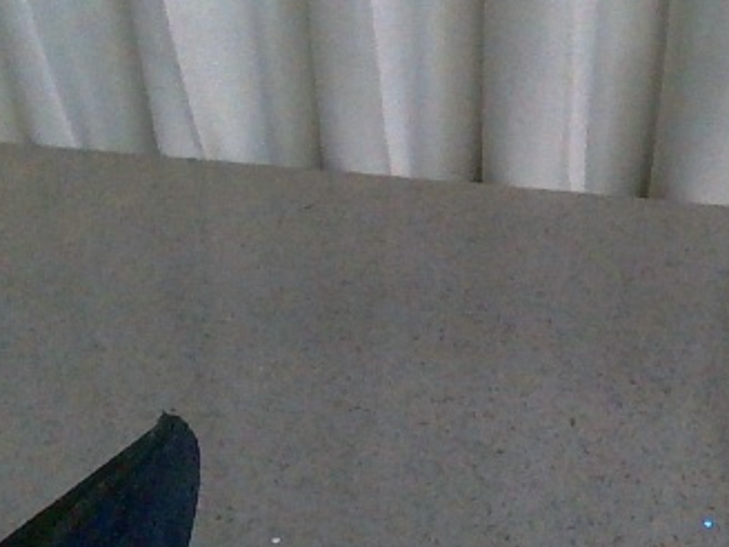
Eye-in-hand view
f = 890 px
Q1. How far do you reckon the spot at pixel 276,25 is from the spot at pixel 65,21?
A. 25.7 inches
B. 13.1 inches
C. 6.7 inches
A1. C

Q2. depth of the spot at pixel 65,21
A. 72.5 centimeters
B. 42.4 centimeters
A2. A

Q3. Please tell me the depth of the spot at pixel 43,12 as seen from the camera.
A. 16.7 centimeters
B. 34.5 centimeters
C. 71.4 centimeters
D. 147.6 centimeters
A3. C

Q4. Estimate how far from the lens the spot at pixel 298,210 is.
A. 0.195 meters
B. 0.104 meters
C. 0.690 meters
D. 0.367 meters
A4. C

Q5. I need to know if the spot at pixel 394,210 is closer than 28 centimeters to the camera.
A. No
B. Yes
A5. A

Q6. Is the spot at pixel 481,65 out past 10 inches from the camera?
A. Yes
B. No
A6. A

